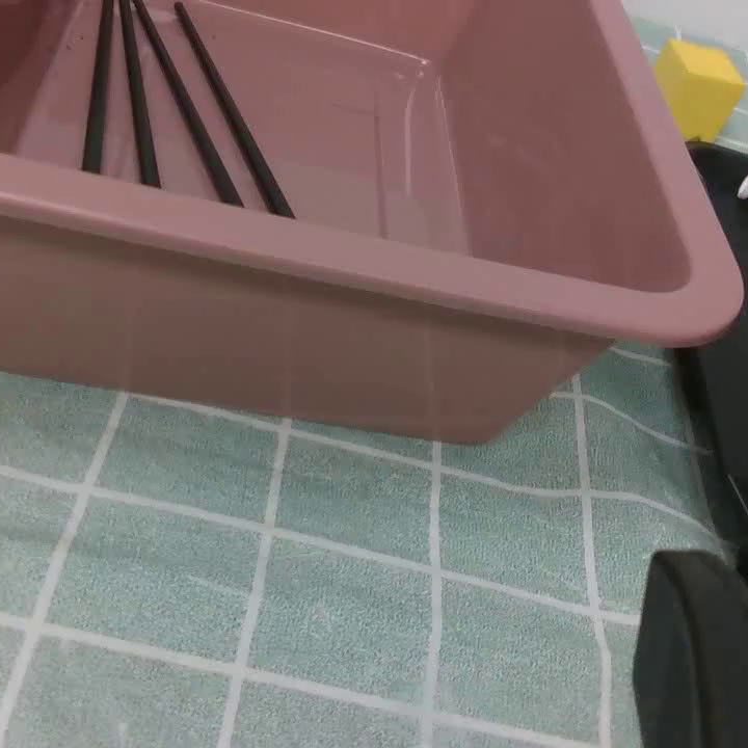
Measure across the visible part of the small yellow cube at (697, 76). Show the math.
Real size ≈ 4.8 cm
Edge pixels: (681, 40), (721, 127)
Size in pixels = √((721 - 681)² + (127 - 40)²) = 96 px
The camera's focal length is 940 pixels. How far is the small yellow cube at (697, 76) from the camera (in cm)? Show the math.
Depth = focal length × real size / size in pixels = 940 × 4.8 / 96 = 47.0 cm
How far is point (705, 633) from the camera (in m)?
0.096
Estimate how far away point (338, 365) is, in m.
0.248
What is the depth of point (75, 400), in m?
0.261
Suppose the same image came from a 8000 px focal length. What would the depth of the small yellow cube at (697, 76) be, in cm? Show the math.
Depth = focal length × real size / size in pixels = 8000 × 4.8 / 96 = 400.0 cm
